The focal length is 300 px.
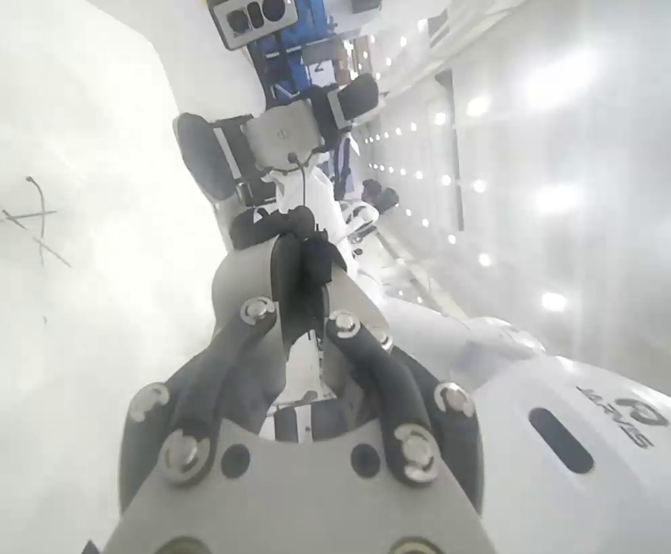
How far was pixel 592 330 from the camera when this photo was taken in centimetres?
452.7

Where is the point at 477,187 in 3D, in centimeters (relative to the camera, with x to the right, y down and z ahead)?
(256.0, -169.0, 565.6)

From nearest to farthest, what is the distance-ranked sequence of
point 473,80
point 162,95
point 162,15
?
point 162,95 < point 162,15 < point 473,80

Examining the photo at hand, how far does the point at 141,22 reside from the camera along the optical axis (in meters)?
1.691

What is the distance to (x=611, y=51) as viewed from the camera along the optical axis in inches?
134.76

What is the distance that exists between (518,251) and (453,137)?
8.245 feet

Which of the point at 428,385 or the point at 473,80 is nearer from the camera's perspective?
the point at 428,385

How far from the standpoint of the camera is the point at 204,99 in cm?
252.3

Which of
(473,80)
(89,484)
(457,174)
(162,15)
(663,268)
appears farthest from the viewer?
(457,174)

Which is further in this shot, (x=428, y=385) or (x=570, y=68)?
(x=570, y=68)

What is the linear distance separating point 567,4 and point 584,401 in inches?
214.74

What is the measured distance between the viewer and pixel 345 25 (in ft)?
15.275

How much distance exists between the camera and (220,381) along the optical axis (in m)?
0.073

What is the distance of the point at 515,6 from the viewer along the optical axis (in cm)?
414.2

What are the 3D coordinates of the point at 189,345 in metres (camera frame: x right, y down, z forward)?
(-0.271, 0.120, 0.547)

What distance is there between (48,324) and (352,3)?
6.079m

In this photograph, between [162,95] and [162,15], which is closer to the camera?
[162,95]

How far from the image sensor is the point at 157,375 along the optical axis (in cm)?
44.8

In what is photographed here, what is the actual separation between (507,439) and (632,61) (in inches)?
190.97

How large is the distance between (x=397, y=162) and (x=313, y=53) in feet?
9.784

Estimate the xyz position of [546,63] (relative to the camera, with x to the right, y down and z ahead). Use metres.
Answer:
(2.791, -2.897, 4.036)

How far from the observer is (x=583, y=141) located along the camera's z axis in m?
3.913

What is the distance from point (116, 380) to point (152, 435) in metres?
0.396
